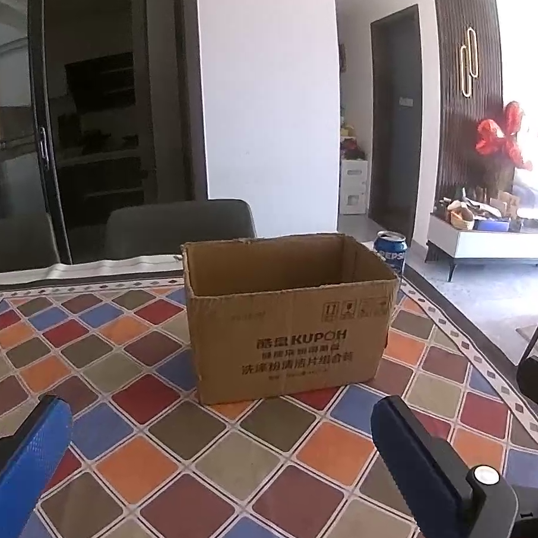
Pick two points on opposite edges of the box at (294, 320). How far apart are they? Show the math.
True size ≈ 20.5 cm
Edge pixels: (287, 236), (301, 391)
Size in pixels = sqrt((301 - 287)^2 + (391 - 236)^2) = 156 px
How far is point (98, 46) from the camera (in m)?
2.690
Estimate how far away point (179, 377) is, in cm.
47.2
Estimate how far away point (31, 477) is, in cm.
8.1
